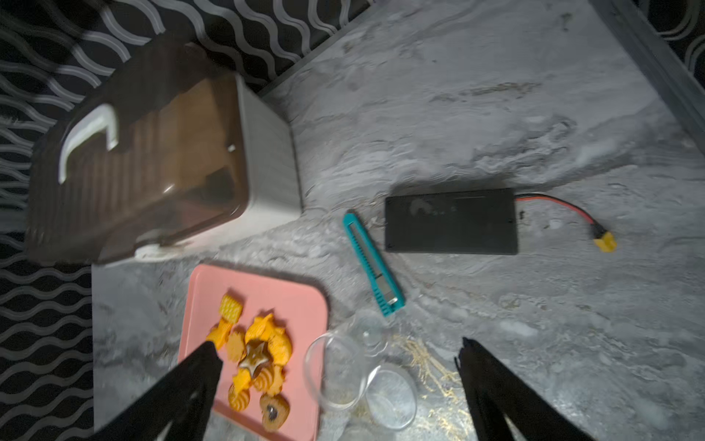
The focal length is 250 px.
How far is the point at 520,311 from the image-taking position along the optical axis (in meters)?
0.274

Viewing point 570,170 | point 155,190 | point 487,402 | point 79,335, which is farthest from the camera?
point 79,335

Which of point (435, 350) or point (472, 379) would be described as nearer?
point (472, 379)

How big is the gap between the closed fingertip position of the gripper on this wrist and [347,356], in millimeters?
286

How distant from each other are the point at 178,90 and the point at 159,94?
1.7 centimetres

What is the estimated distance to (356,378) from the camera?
338mm

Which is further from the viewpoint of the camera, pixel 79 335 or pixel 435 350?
pixel 79 335

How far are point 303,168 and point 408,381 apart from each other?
0.328 meters

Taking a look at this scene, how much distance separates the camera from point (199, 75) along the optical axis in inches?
10.65

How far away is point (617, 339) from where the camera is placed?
0.787 feet

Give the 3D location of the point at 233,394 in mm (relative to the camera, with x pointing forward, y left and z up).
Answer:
(403, 177, -273)

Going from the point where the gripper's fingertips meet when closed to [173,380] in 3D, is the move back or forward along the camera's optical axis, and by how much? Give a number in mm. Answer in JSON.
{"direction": "back", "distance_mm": 23}

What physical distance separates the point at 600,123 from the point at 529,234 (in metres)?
0.133

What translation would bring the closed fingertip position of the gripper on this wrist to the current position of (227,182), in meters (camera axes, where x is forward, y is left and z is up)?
(0.173, 0.125, 0.085)

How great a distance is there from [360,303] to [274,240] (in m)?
0.180

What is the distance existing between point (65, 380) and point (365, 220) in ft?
2.766

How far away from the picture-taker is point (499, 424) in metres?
0.080

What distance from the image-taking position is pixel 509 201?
26.9 cm

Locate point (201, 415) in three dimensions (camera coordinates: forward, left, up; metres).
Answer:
(0.082, 0.047, -0.062)

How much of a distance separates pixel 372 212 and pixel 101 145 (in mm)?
329

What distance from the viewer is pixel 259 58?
0.458m

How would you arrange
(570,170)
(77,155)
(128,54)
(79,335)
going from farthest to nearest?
1. (79,335)
2. (128,54)
3. (77,155)
4. (570,170)

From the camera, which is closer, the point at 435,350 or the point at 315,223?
the point at 435,350

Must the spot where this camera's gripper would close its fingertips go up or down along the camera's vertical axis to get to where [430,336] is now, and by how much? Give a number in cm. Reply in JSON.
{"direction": "down", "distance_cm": 9.0}

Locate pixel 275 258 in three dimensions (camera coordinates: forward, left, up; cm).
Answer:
(42.1, 11.3, -6.8)

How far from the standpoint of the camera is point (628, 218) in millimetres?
248

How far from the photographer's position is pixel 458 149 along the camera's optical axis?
32.2 cm
